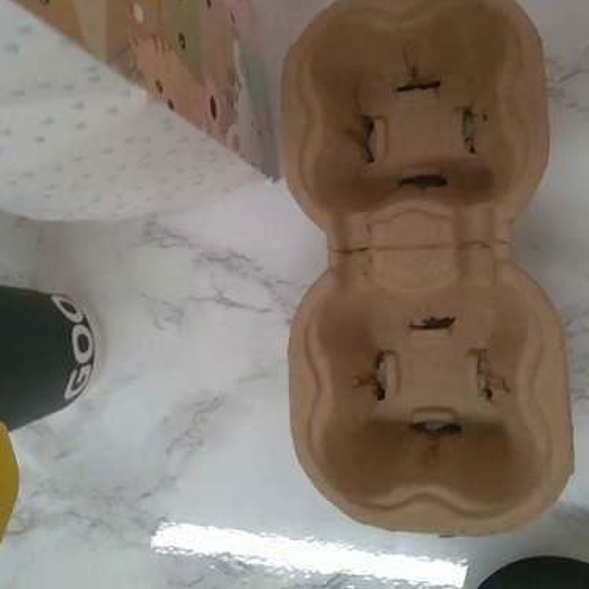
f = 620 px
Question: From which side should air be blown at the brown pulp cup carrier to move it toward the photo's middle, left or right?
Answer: right

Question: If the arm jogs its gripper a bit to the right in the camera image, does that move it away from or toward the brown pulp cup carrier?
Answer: toward

